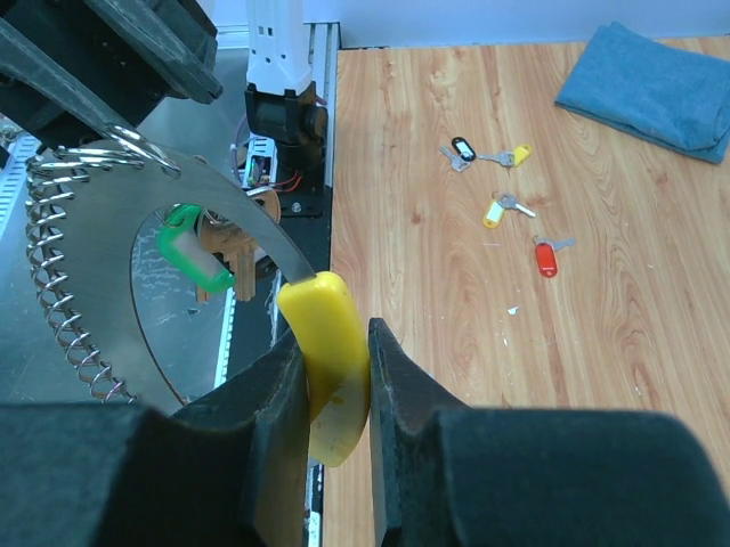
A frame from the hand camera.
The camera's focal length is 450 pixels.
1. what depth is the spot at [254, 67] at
Approximately 19.5 inches.
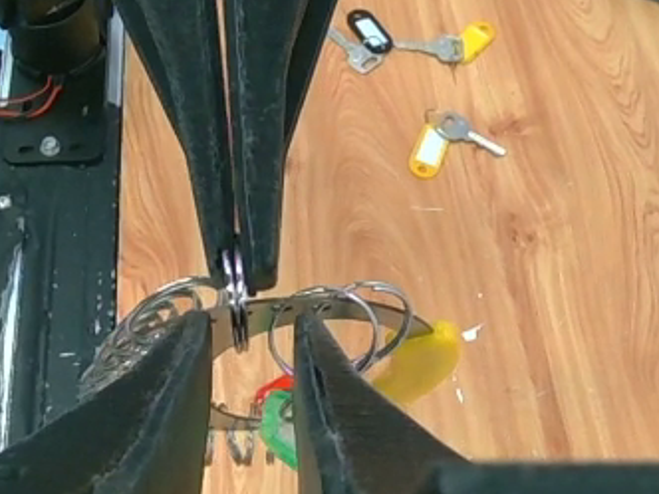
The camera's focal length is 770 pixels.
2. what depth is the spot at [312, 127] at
Approximately 22.3 inches.
